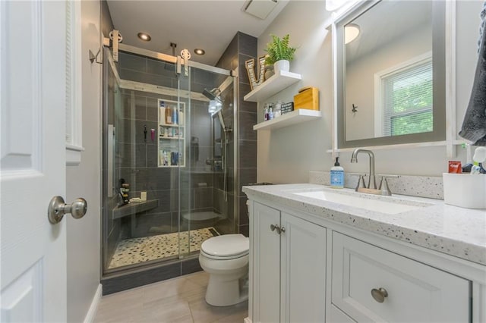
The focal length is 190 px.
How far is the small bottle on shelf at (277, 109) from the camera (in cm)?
166.3
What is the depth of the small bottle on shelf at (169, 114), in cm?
256.6
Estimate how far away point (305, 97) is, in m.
1.403
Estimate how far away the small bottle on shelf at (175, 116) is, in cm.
252.5
